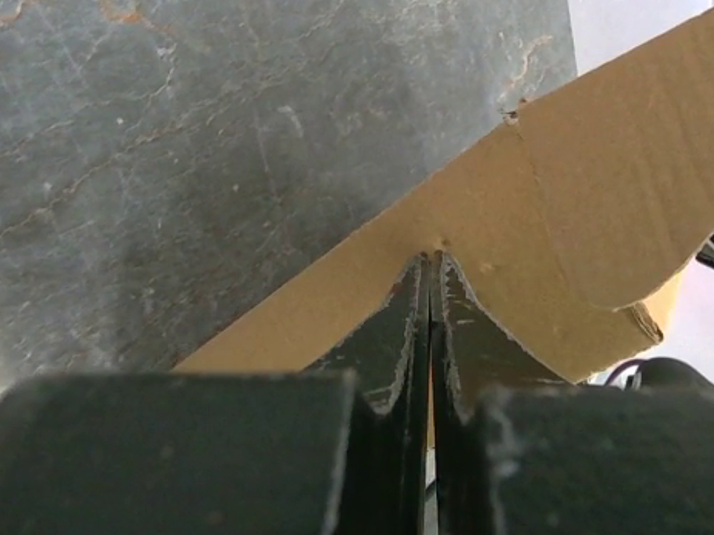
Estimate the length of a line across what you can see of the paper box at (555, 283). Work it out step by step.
Real size ~ 6.4 cm
Edges: (460, 156), (614, 361)
Size in the image = sqrt((614 - 460)**2 + (361 - 156)**2) = 256 px
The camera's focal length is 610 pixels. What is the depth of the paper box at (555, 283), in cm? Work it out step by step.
Depth = focal length * real size / size in the image = 610 * 6.4 / 256 = 15.2 cm
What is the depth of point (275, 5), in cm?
32.4
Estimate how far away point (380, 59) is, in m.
0.40
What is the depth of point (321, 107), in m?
0.35
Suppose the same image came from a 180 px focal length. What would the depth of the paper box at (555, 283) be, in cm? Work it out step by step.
Depth = focal length * real size / size in the image = 180 * 6.4 / 256 = 4.5 cm
